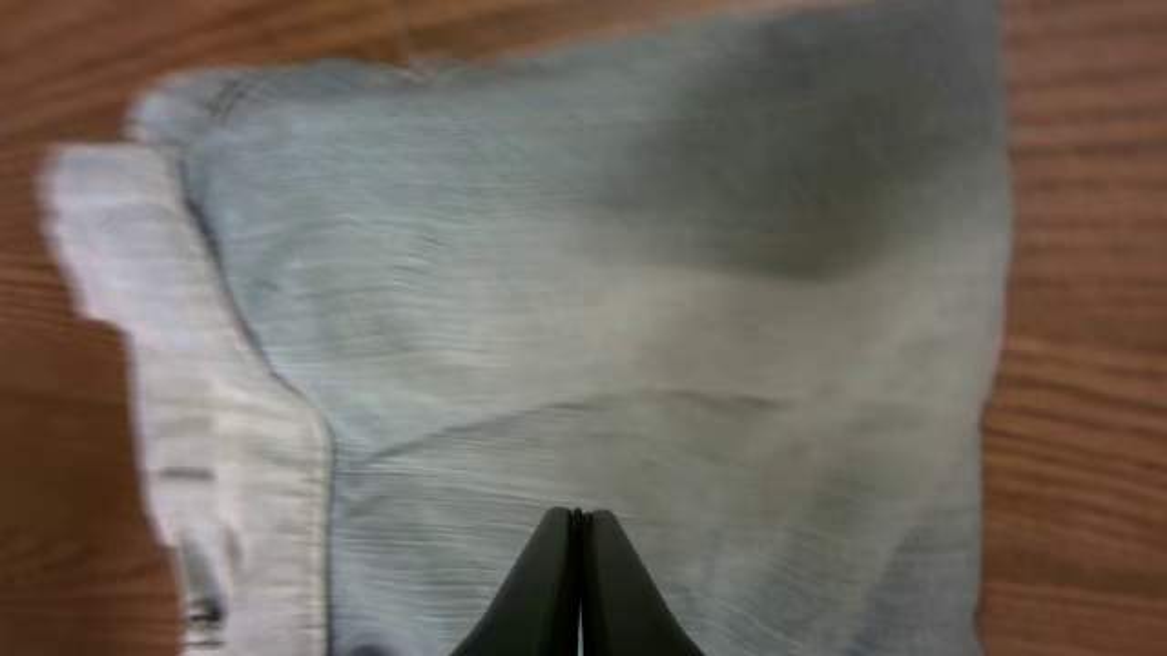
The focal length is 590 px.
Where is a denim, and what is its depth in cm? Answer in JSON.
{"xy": [606, 266], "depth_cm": 20.7}
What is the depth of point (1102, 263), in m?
0.167
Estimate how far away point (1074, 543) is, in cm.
18.8
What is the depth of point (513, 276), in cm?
21.7
